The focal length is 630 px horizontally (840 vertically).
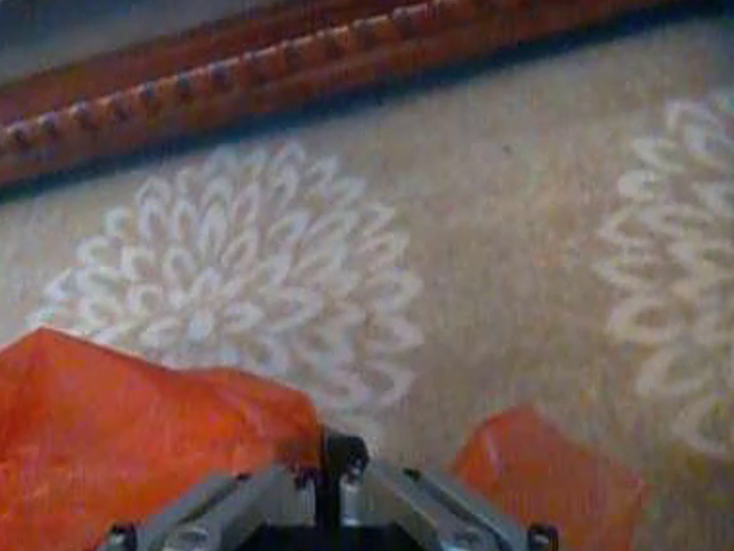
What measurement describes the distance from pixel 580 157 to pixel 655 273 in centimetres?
13.1

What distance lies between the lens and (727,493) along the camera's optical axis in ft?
1.547

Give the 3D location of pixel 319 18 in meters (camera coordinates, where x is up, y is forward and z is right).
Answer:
(0.197, 0.635, -0.049)

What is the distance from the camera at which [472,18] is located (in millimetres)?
643

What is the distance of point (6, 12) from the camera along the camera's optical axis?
59.7 cm

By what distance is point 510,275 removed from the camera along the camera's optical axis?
1.990 ft

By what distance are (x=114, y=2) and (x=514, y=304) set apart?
1.475 feet

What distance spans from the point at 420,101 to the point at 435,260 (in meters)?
0.199

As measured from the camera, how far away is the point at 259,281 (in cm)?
65.6

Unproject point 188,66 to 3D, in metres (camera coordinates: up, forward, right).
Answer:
(0.166, 0.644, -0.190)

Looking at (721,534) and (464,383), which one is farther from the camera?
(464,383)

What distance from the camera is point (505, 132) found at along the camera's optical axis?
713 millimetres

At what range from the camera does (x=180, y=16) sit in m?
0.625

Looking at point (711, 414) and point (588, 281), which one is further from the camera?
point (588, 281)

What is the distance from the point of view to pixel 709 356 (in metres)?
0.529

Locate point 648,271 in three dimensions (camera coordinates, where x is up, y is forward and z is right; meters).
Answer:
(0.003, 0.582, 0.239)

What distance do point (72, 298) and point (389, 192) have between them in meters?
0.372

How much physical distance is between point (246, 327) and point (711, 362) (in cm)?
39.6

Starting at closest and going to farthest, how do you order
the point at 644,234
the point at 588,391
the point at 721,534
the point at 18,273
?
the point at 721,534 → the point at 588,391 → the point at 644,234 → the point at 18,273

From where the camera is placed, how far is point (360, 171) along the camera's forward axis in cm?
71.9

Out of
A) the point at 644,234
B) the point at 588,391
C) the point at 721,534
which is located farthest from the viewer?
the point at 644,234

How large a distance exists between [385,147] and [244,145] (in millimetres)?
183

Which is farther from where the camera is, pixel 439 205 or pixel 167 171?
pixel 167 171
